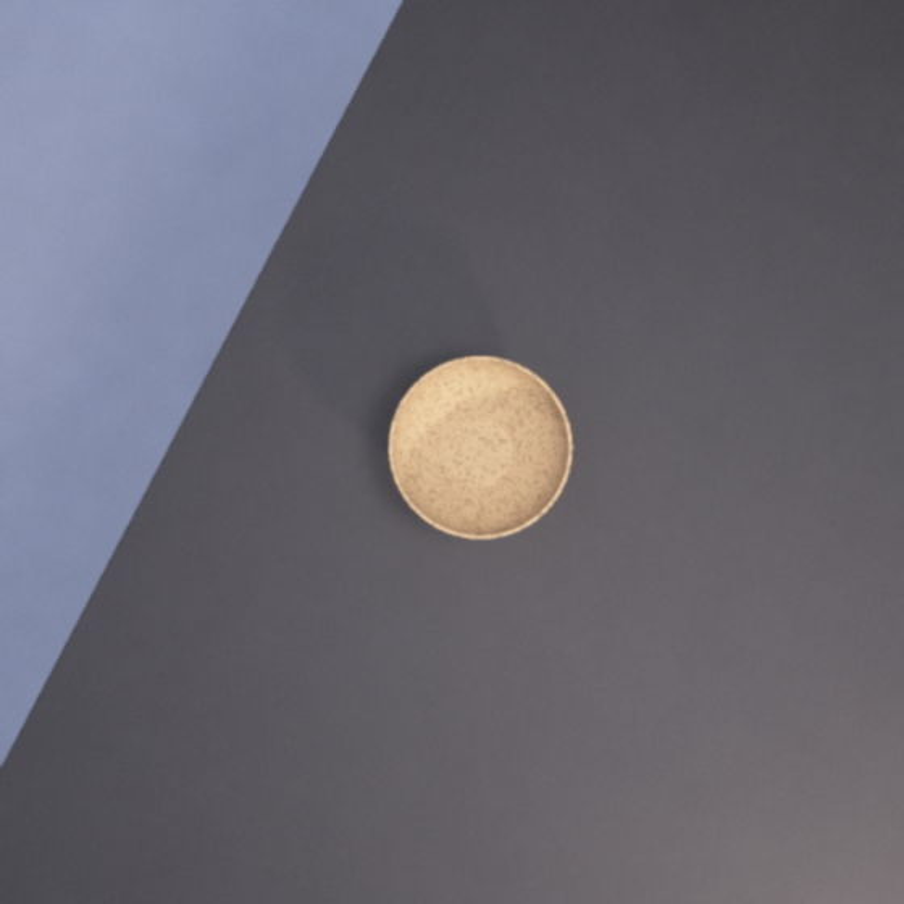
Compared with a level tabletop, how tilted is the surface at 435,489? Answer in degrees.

About 40 degrees

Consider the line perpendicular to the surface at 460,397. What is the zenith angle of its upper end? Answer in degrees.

About 39 degrees

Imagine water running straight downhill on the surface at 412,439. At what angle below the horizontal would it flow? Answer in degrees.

About 48 degrees

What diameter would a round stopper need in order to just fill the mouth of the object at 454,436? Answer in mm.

About 149 mm

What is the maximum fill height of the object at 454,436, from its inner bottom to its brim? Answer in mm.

About 58 mm

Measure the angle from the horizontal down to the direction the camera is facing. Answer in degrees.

About 85 degrees

